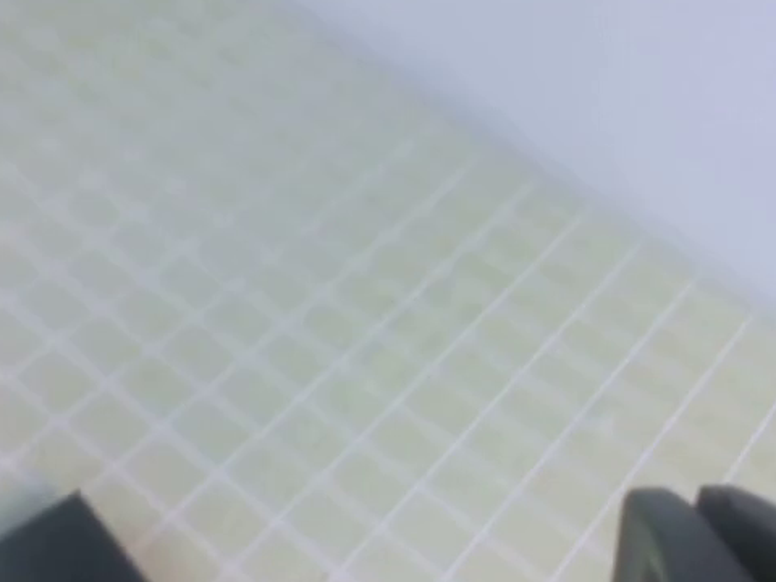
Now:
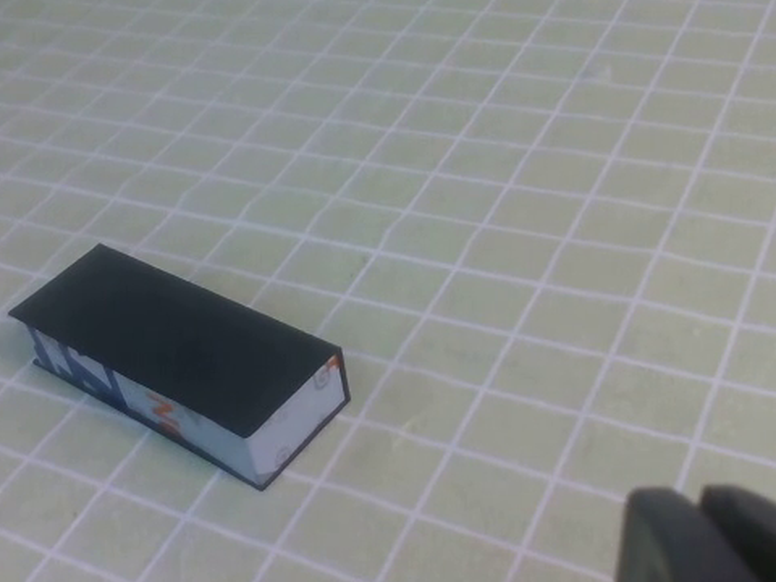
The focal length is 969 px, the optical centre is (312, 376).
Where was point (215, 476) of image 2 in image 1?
out of view
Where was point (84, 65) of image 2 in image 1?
[120, 172]
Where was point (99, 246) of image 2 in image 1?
[74, 495]
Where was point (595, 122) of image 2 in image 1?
[583, 482]
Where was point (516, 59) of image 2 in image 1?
[536, 359]
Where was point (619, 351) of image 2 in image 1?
out of view
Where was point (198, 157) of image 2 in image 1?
[202, 360]
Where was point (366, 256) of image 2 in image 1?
[327, 573]
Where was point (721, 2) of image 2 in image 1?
[742, 369]
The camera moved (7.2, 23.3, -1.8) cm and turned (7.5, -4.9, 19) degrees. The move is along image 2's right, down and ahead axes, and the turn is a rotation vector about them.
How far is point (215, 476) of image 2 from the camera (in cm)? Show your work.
Match in image 1: out of view, so can't triangulate
Estimated depth ≈ 45.2 cm
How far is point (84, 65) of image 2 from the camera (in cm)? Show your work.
Match in image 1: (120, 172)
Lens distortion: small
With the camera's turn undone = (120, 172) rotated by (-7.5, 4.9, -19) degrees = (172, 359)
Disparity in y = 359 − 65 = 294 px
Pixels from centre = 359 − 376 = -17 px
Depth = (focal length × move down − pixels from centre × move ahead) / disparity = (969 × 23.3 − (-17) × (-1.8)) / 294 = (22577.7 − 30.6) / 294 = 22547.1 / 294 = 76.7 cm
